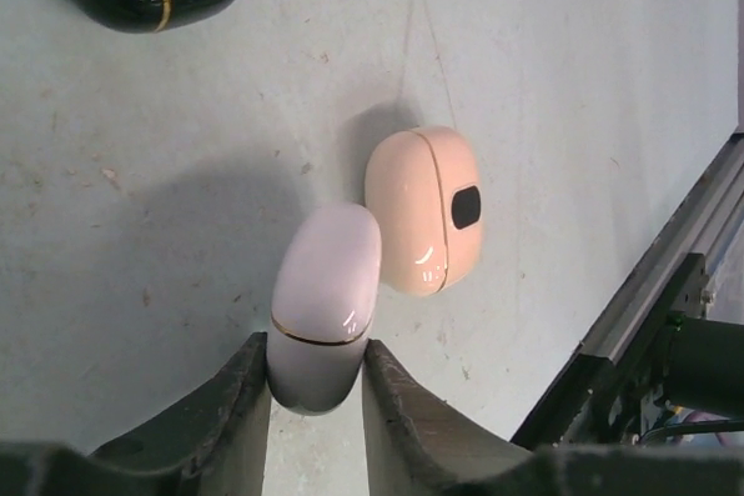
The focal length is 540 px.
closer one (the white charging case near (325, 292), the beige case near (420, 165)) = white charging case
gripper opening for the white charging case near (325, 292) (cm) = 2.2
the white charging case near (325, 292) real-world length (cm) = 5.0
